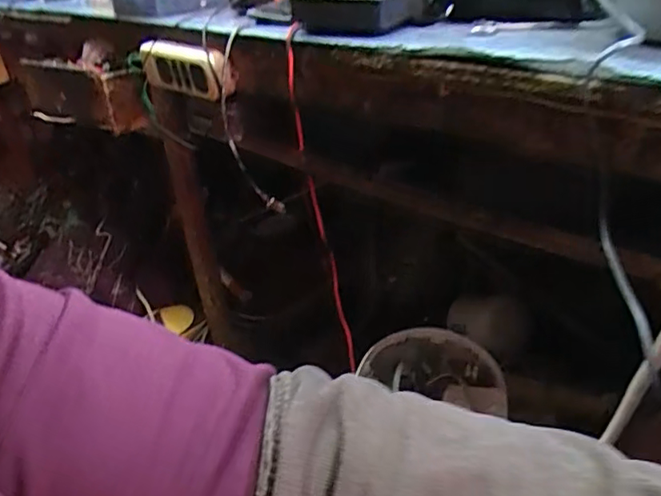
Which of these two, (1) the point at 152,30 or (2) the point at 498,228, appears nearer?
(2) the point at 498,228

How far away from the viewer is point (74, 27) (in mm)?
983

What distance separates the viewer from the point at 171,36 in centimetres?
74.0

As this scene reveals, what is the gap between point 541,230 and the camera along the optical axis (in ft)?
1.832

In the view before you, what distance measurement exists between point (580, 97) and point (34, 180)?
1695 millimetres

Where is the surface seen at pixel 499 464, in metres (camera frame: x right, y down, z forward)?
(0.059, 0.075, 0.203)

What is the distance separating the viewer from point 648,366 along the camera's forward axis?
1.396 feet

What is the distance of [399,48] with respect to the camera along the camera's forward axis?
47.6cm

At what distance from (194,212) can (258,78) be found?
1.625 ft

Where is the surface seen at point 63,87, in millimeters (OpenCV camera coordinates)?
(-437, -263, 953)

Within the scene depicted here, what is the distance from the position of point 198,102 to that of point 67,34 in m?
0.411

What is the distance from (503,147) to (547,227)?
0.337 feet

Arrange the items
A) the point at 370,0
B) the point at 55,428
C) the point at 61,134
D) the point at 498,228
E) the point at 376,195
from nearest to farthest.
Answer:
1. the point at 55,428
2. the point at 370,0
3. the point at 498,228
4. the point at 376,195
5. the point at 61,134

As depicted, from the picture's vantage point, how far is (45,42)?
107.2cm

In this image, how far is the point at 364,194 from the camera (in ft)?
2.379

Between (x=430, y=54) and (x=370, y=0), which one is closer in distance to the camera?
(x=430, y=54)

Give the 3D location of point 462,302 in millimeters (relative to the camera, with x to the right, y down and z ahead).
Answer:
(273, 114, 1209)

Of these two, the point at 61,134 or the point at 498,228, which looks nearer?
the point at 498,228

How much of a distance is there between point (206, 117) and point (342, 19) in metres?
0.324

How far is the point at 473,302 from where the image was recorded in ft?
3.890

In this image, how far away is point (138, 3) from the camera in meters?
0.798

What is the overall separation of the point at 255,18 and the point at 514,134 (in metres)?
0.331

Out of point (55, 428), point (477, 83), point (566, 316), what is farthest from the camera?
point (566, 316)
